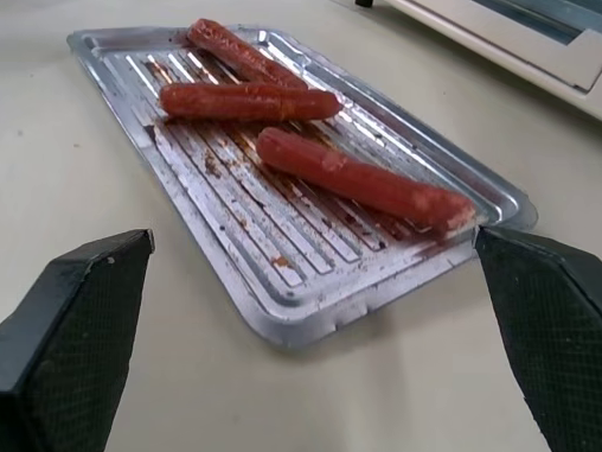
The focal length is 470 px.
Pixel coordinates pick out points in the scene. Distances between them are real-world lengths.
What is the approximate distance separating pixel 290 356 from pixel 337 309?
2.2 cm

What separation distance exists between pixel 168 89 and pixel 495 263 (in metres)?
0.17

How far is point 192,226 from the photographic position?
167mm

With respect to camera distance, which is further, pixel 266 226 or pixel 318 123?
pixel 318 123

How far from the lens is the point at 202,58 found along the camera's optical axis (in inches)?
11.13

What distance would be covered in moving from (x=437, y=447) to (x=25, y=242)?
0.15 metres

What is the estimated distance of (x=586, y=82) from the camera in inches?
11.21

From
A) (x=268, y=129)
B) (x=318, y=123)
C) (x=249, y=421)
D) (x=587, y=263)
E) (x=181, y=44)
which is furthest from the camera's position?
(x=181, y=44)

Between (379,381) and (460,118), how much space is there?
199mm

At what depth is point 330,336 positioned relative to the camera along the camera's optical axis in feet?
0.48

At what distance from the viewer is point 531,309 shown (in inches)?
3.20

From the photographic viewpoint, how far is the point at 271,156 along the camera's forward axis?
0.20 metres

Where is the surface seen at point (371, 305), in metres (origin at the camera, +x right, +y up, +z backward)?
(0.023, -0.026, -0.154)

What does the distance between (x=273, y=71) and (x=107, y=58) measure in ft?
0.31

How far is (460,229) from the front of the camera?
197 mm

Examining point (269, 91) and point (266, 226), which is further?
point (269, 91)

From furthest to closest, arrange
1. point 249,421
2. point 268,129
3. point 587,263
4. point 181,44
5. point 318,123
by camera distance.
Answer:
point 181,44, point 318,123, point 268,129, point 249,421, point 587,263

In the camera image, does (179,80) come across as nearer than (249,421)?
No

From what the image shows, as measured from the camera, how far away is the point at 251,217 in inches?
7.15

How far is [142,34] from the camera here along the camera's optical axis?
0.28 meters

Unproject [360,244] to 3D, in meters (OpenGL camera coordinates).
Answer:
(0.023, -0.007, -0.182)

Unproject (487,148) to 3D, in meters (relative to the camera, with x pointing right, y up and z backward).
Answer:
(0.105, 0.044, -0.263)

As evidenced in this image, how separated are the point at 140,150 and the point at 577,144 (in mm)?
259
